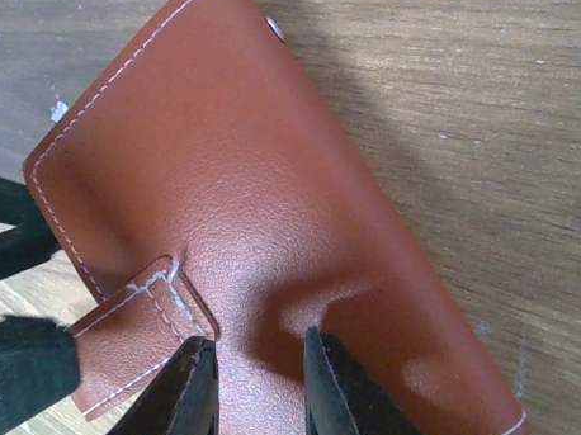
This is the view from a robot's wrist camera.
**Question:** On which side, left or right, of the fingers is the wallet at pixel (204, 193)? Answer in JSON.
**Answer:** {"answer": "left"}

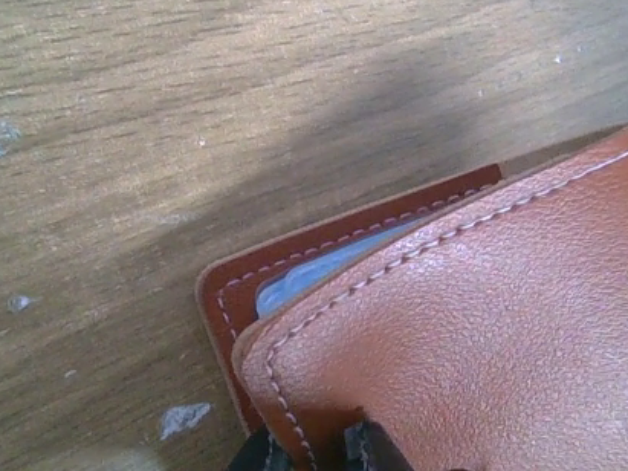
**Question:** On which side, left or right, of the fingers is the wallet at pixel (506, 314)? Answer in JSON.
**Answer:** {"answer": "right"}

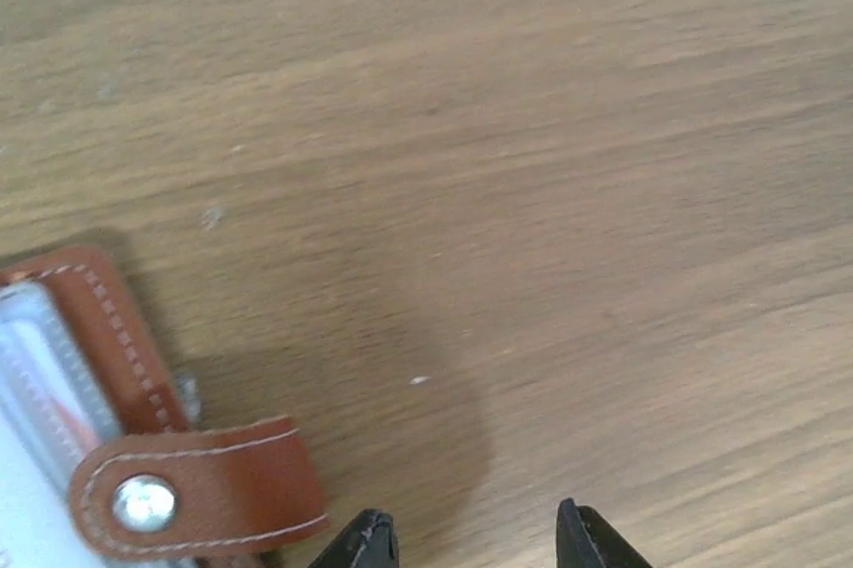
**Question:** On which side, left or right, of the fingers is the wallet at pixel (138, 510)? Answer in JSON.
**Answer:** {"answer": "left"}

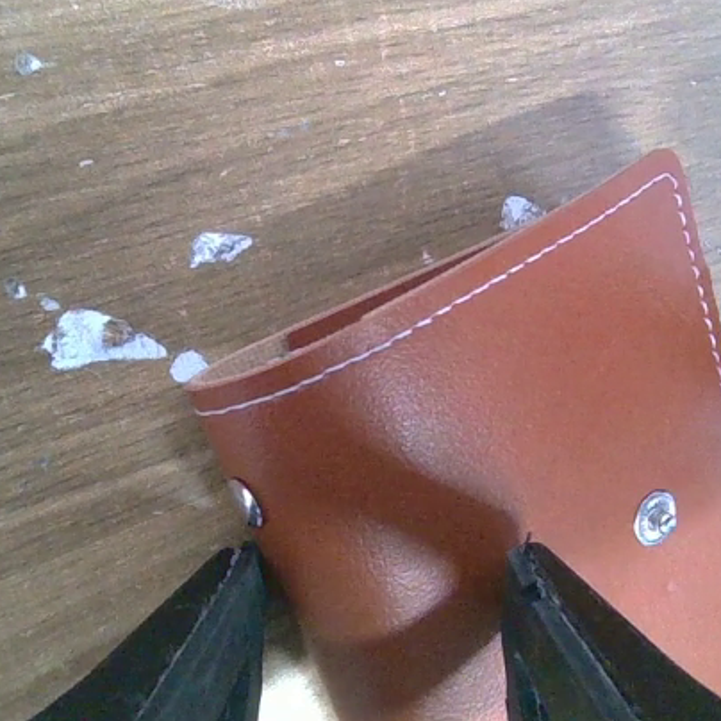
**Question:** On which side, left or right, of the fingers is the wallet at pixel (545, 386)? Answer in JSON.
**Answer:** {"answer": "right"}

